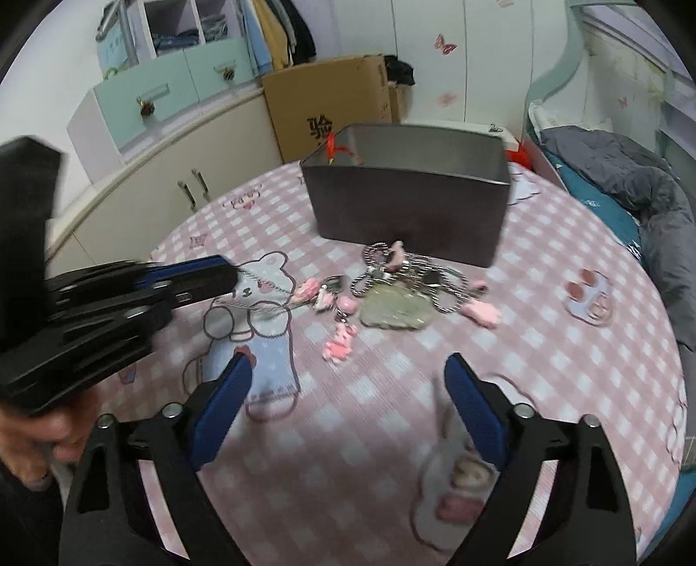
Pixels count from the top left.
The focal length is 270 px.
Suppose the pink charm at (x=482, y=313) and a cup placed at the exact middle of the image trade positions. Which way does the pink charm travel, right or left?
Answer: Left.
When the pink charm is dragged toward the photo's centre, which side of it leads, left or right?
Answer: Left.
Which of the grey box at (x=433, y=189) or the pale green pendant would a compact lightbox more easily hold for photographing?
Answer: The pale green pendant.
